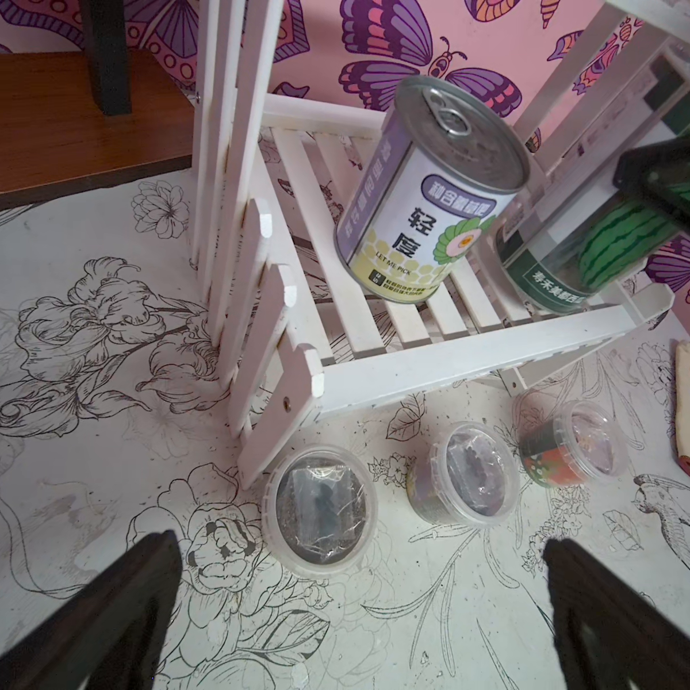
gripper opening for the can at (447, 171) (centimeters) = 6.3
